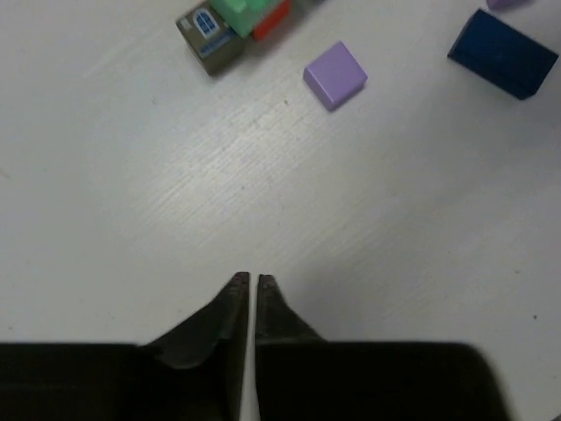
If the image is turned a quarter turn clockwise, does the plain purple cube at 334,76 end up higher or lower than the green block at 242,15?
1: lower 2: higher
1: lower
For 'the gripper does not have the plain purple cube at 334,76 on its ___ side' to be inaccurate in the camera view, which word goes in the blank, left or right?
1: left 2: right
2: right
